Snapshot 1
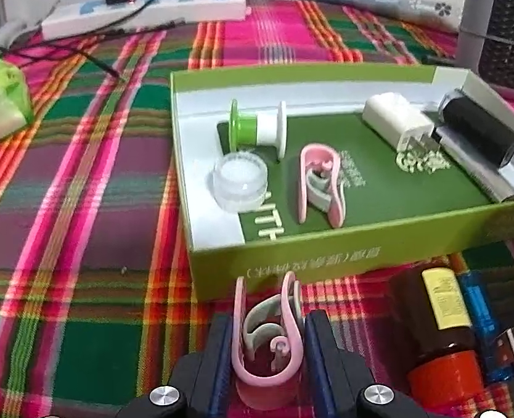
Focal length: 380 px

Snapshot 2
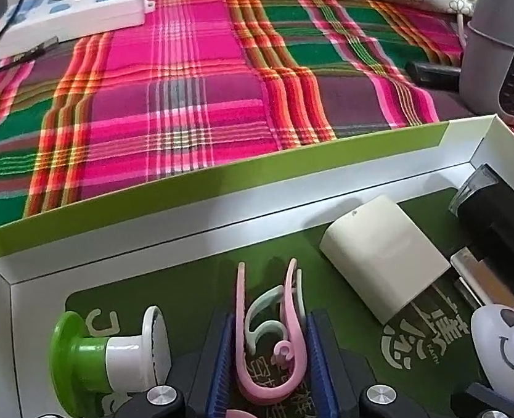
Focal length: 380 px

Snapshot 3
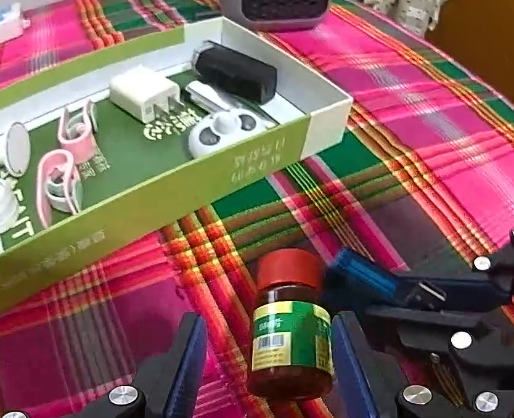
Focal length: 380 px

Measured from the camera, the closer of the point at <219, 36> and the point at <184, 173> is the point at <184, 173>.
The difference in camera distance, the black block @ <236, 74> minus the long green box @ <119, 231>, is 82 mm.
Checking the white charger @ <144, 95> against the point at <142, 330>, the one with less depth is the point at <142, 330>.
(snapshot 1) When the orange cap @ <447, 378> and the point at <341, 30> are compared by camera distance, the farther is the point at <341, 30>.
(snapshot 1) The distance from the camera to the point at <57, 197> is 201 mm.
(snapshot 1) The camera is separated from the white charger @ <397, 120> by 227 mm.
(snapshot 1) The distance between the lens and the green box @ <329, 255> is 151 mm.
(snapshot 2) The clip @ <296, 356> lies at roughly 104 mm from the camera.
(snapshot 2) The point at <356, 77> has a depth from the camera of 218 mm.
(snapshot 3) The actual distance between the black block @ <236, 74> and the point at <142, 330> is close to 178 mm.
